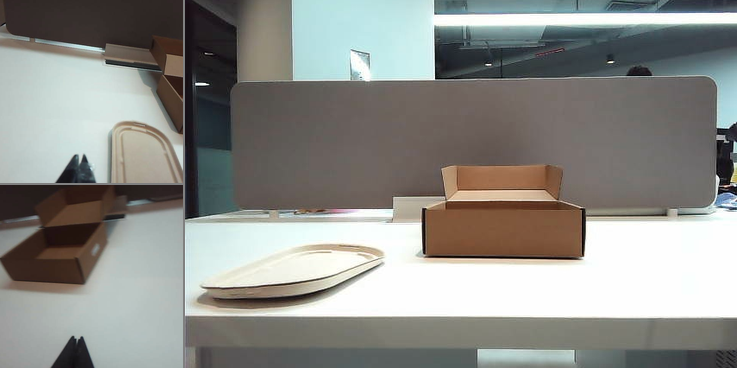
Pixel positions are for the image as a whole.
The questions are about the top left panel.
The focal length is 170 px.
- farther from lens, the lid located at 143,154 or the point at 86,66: the point at 86,66
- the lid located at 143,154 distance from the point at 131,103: 16.8 cm
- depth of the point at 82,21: 71.6 cm
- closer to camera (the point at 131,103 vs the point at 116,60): the point at 131,103
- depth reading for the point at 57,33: 74.8 cm
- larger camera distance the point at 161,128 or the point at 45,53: the point at 45,53
